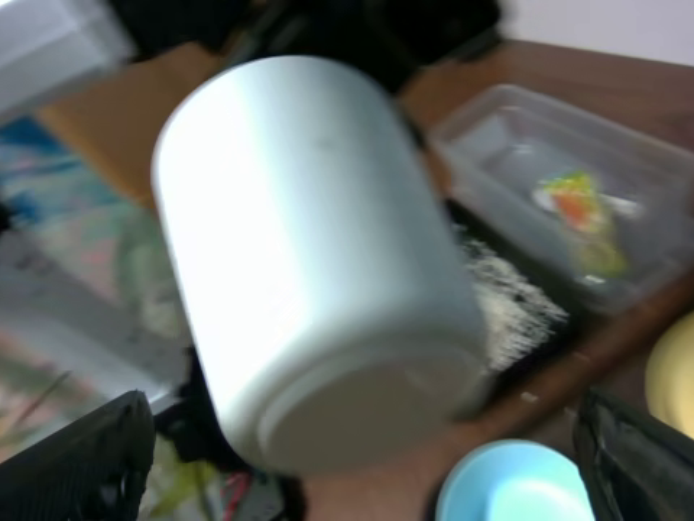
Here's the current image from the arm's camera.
How far back from the spot at pixel (294, 274) is the wrapper seen at (576, 204) along the optical axis? (in meters)

0.418 m

In this picture, how far from the camera is the spot at pixel (188, 463)? (in meters)

0.447 m

Report the depth value at the spot at pixel (20, 252). (in meters)

0.355 m

Report the depth value at the spot at pixel (584, 225). (in meters)

0.507 m

Give the range difference of the spot at pixel (662, 226) relative to the spot at pixel (350, 84). (in meters)

0.293 m

Estimate the camera's range to the spot at pixel (301, 447). (in meters)

0.108 m

